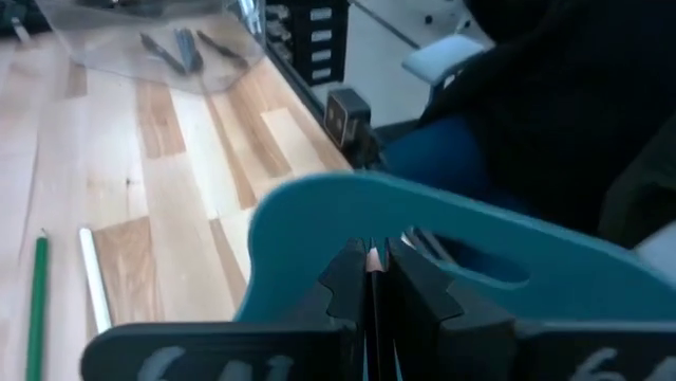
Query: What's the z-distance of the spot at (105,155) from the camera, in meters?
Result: 0.332 m
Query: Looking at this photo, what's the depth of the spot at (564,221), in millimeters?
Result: 545 mm
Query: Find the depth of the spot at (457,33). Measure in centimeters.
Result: 269.5 cm
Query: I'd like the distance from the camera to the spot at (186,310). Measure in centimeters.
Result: 23.0 cm
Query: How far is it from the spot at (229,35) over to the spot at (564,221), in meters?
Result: 0.603 m
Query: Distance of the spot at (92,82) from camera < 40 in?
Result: yes
